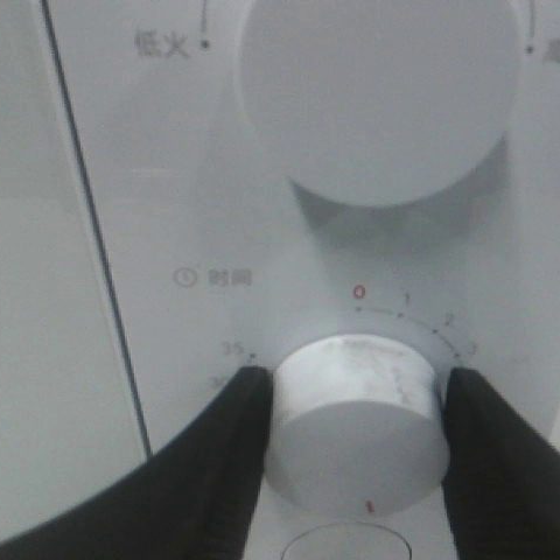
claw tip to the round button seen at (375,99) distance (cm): 6.8
